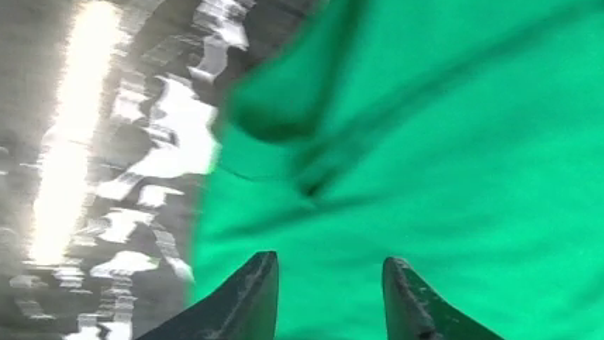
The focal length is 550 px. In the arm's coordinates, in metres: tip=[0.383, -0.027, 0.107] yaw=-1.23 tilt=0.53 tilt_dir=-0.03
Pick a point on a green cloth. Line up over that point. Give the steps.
Green cloth: at (530, 105)
Going straight down, the gripper lands at: (287, 162)
Gap right in the picture ~ 0.104 m
Gap up in the picture ~ 0.024 m
Picture right, in the arm's axes = (cos(yaw), sin(yaw)) = (cos(-1.23), sin(-1.23)) = (0.334, -0.942)
Picture up, in the arm's axes = (-sin(yaw), cos(yaw)) = (0.942, 0.334)
Move = gap right * picture right + gap up * picture up = 0.104 * (0.334, -0.942) + 0.024 * (0.942, 0.334) = (0.057, -0.090) m
Target = tip + move = (0.383, -0.027) + (0.057, -0.090) = (0.440, -0.117) m
Distance to move = sqrt(0.057**2 + (-0.090)**2) = 0.107 m
Lined up to begin with (within 0.02 m)? 0.107 >= 0.02, so no
